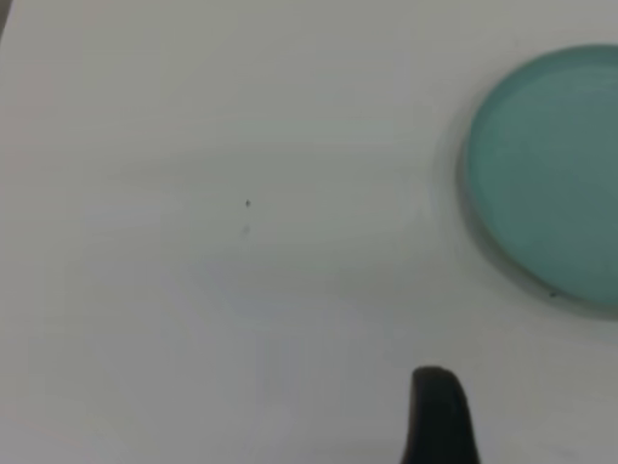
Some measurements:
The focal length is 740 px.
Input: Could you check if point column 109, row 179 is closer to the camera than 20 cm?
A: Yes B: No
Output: B: No
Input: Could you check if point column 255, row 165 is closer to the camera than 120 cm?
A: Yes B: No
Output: A: Yes
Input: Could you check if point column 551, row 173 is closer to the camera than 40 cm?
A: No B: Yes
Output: A: No
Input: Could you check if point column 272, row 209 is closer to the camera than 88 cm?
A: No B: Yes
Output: B: Yes
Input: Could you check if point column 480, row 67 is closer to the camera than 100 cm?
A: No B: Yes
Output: B: Yes
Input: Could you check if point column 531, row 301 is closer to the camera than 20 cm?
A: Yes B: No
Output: B: No
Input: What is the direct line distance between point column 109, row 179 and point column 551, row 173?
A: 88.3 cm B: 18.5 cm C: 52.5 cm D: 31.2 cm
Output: D: 31.2 cm
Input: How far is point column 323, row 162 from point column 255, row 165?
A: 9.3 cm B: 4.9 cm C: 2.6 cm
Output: B: 4.9 cm
